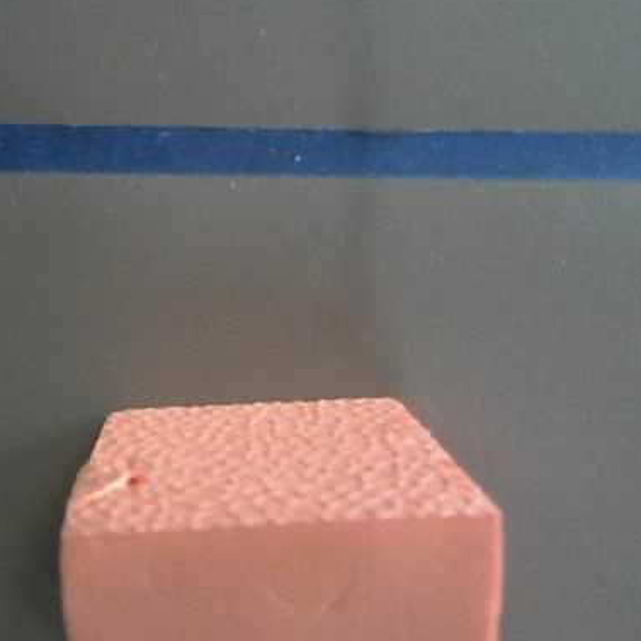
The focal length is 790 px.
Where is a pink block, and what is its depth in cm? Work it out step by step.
Position in the image: (320, 521)
Endpoints: (65, 520), (500, 520)
Size in the image = 500 - 65 = 435 px
Actual size: about 5.9 cm
Depth = focal length * actual size / size in the image = 790 * 5.9 / 435 = 10.7 cm
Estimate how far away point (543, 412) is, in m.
0.164
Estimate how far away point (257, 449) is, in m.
0.136
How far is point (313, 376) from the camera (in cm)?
16.3
